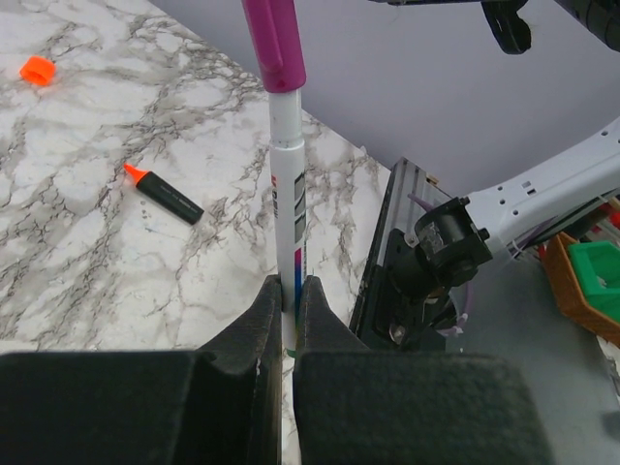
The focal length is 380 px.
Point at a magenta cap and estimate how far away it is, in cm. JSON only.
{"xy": [275, 45], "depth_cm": 8.4}
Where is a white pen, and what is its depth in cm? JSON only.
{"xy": [289, 194], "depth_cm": 11.2}
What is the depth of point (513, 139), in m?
0.684
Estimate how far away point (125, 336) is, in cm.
32.6
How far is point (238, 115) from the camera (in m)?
0.586
